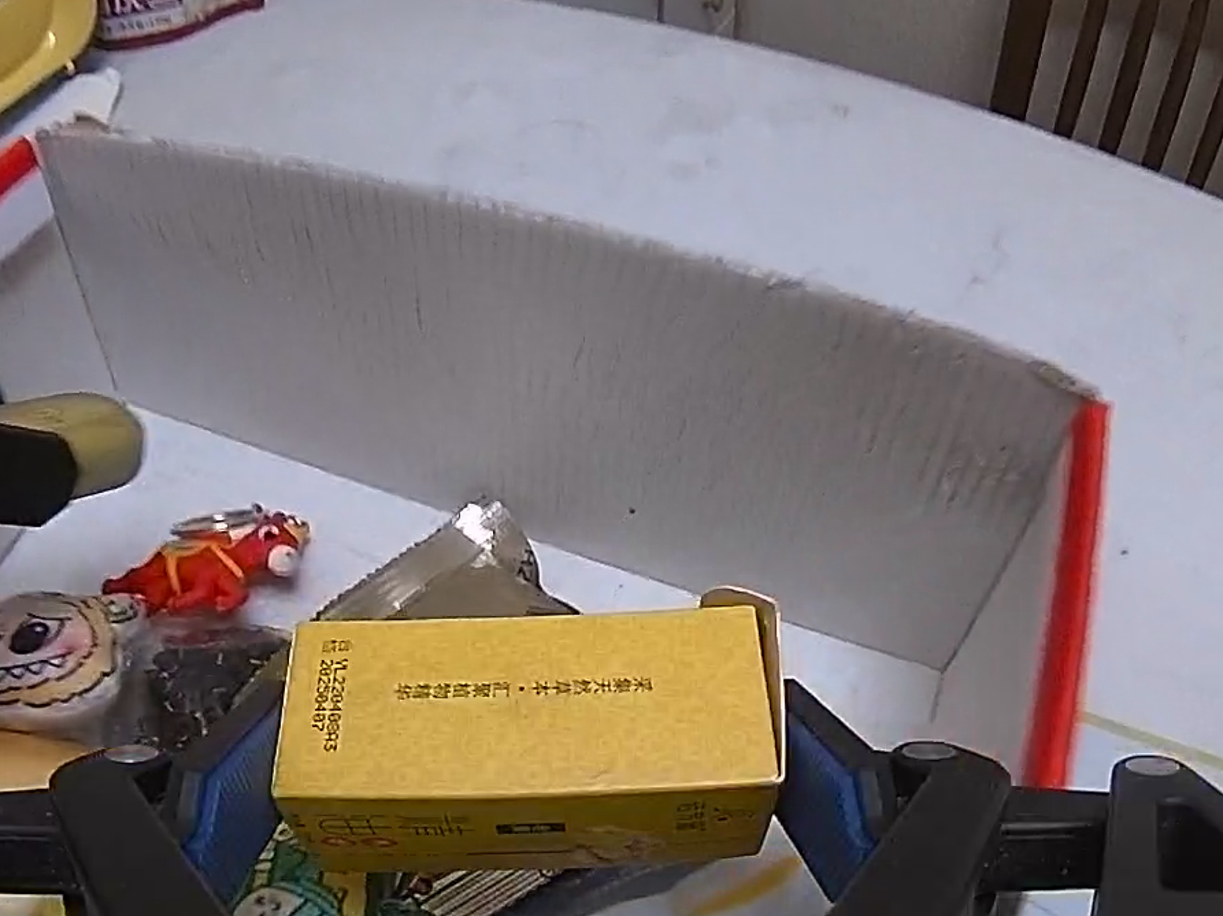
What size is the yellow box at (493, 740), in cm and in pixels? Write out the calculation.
Actual size ≈ 6.3 cm
Edge pixels: (275, 758), (780, 718)
Apparent size = √((780 - 275)² + (758 - 718)²) = 507 px
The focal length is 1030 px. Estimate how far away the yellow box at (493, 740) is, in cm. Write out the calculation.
Distance from the camera = focal length · actual size / apparent size = 1030 · 6.3 / 507 = 12.8 cm
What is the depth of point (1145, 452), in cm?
30.7
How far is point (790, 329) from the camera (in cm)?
20.3
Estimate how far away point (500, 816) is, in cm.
12.1
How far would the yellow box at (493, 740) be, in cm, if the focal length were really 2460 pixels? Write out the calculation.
Distance from the camera = focal length · actual size / apparent size = 2460 · 6.3 / 507 = 30.6 cm
